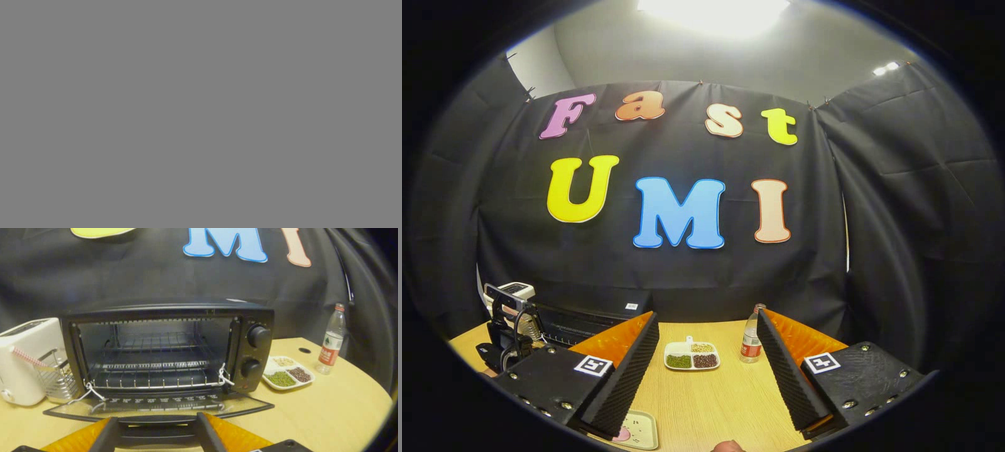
Quick one: the surface at x=63, y=351 nearer the lens than the surface at x=143, y=312? (yes/no)
no
Quick one: the surface at x=70, y=373 nearer the lens than the surface at x=188, y=239? (yes/no)
yes
What's the camera depth reading for the surface at x=28, y=289? Use centimetres. Roughly is fine.
38 centimetres
Calculate the distance from the surface at x=143, y=312 to the surface at x=28, y=289. Use centimetres. Roughly is fine.
61 centimetres
Give me the depth of the surface at x=108, y=261. Use centimetres. Roughly is fine.
47 centimetres
What is the depth value of the surface at x=43, y=268? Use centimetres. Roughly is fine.
38 centimetres
